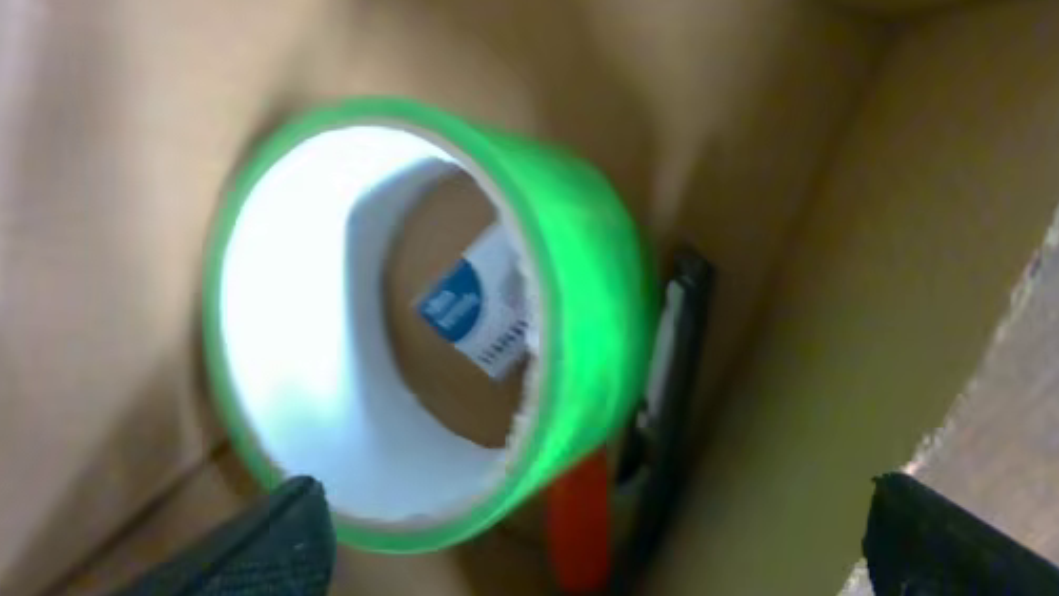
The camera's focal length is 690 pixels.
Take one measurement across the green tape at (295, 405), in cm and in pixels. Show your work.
Actual size ≈ 8.5 cm
Opposite edges: (350, 545), (486, 128)
Size in pixels = √((486 − 350)² + (545 − 128)²) = 439 px
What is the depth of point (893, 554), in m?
0.088
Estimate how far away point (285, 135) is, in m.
0.135
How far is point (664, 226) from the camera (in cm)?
19.0
